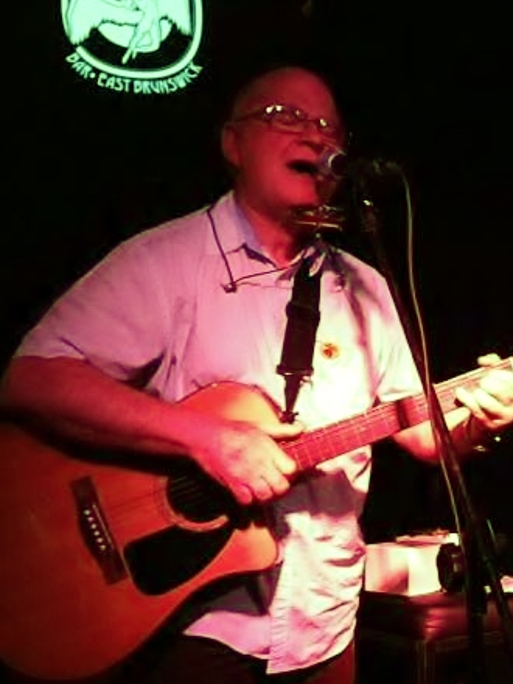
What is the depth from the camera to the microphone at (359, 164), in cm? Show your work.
Edge pixels: (319, 168), (402, 168)
Actual size across the line of sight ~ 14.2 cm
Apparent size = 402 - 319 = 83 px
Focal length ~ 890 px
Depth = focal length * actual size / apparent size = 890 * 14.2 / 83 = 152.3 cm
